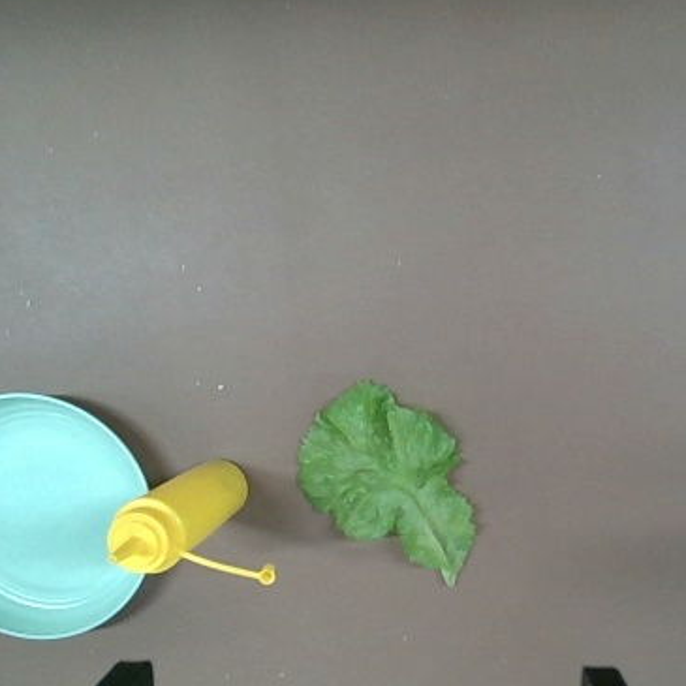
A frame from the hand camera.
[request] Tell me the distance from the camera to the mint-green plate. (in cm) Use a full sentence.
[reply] Relative to the camera, the mint-green plate sits at a depth of 58.4 cm.
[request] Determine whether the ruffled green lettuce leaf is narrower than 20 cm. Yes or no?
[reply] yes
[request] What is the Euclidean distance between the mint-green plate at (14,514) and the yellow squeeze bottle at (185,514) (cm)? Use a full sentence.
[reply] In the real scene, the mint-green plate and the yellow squeeze bottle are separated by 22.5 cm, point to point.
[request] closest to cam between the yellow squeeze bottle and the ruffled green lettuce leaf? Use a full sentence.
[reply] Looking at the yellow squeeze bottle and the ruffled green lettuce leaf, the camera sits closer to the yellow squeeze bottle.
